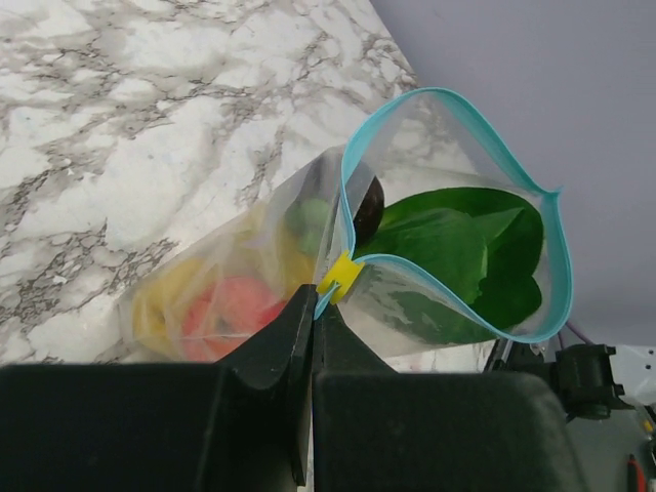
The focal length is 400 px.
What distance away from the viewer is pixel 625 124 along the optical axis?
2.007 feet

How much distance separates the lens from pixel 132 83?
365 mm

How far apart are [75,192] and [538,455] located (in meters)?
0.355

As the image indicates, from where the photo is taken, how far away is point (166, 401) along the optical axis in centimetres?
3.2

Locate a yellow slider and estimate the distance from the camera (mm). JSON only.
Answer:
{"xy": [340, 278], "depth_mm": 124}

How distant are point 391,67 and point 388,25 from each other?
11.5cm

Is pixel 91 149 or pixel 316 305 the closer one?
pixel 316 305

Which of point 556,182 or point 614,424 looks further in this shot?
point 614,424

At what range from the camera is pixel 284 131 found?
467mm

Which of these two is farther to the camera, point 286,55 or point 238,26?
point 286,55

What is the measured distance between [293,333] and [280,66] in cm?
47.3

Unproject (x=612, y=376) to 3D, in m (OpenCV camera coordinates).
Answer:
(0.338, 0.151, 0.476)

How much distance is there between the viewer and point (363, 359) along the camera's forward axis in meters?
0.083

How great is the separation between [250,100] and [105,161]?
0.180 meters

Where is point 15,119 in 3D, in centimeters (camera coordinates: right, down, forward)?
(-23.6, -9.9, 29.7)

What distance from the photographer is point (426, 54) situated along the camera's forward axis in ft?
2.328

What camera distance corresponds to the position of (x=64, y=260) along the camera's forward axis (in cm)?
28.9

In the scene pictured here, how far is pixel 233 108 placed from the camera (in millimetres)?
429
